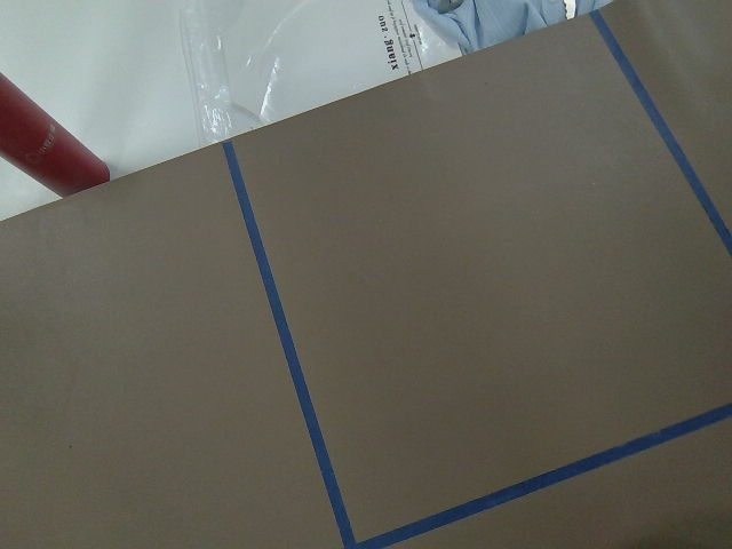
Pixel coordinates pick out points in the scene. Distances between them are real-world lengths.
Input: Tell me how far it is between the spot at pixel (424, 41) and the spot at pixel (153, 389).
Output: 462 millimeters.
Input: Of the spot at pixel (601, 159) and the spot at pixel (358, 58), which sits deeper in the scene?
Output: The spot at pixel (358, 58).
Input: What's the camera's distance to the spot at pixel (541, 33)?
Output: 552 millimeters.
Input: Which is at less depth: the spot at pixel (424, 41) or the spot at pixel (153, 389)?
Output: The spot at pixel (153, 389).
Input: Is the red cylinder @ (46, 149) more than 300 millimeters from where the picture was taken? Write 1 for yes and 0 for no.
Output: 1
